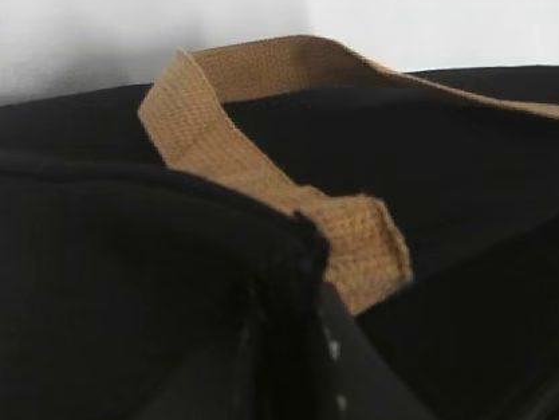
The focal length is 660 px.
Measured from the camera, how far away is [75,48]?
0.220 m

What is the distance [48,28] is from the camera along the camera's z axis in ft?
0.700

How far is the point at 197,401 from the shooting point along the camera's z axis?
0.080 m

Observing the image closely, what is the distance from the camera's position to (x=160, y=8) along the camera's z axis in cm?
24.2

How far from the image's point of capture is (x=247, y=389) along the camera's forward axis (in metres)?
0.084

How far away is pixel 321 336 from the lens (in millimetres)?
96

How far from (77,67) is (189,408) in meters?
0.170

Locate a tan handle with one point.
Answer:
(241,161)

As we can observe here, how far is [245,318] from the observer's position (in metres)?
0.099

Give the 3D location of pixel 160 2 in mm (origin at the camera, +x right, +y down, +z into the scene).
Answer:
(-45, -78, 241)

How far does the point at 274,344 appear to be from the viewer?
0.324ft

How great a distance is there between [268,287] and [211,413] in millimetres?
22

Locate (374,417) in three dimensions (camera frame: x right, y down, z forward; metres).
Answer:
(0.011, 0.024, 0.078)
